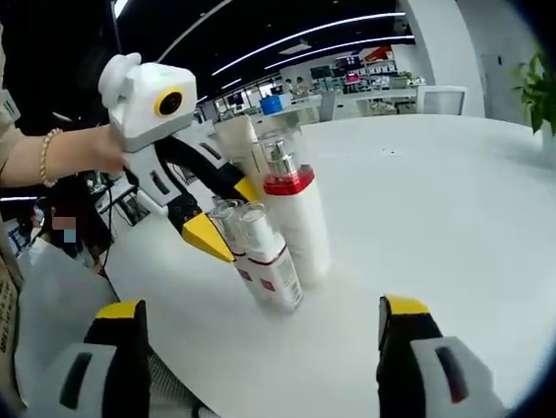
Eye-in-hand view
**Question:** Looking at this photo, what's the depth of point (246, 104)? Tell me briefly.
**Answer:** Close to 510 cm.

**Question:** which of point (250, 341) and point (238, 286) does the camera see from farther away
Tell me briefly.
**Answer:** Point (238, 286), I'd say.

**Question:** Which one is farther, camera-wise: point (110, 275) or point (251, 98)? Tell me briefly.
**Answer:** Point (251, 98).

